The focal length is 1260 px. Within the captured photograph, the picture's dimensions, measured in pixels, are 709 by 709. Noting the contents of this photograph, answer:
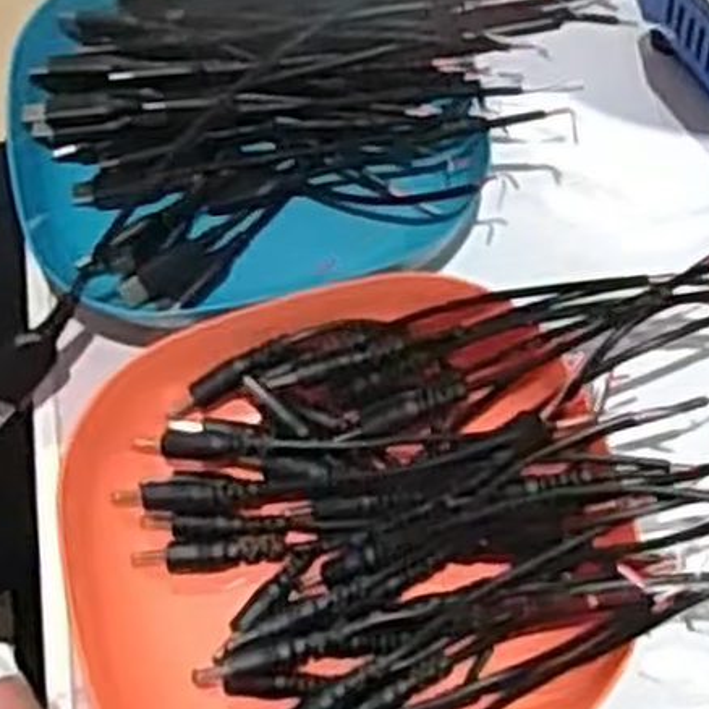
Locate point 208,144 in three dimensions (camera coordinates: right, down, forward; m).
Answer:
(-0.045, -0.066, 0.402)

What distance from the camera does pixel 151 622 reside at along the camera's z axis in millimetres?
352

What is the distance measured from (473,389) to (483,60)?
107 mm

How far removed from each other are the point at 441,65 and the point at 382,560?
15.5 centimetres

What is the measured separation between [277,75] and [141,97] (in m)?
0.042

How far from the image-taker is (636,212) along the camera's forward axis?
0.399 metres

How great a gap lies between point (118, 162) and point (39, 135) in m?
0.025

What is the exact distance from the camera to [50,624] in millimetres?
357

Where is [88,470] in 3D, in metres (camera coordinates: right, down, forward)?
(-0.072, 0.031, 0.361)

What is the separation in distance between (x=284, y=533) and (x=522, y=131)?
0.507ft

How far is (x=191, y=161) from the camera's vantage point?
1.322 ft

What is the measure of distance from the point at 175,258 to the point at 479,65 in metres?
0.110

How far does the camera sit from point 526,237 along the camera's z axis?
0.402 metres

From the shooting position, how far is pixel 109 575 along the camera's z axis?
0.355 meters

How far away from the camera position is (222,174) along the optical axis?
40.3 cm

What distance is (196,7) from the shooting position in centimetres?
41.3

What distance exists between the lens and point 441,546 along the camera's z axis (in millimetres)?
338

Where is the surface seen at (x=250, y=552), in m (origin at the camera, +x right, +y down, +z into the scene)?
(-0.028, 0.054, 0.353)
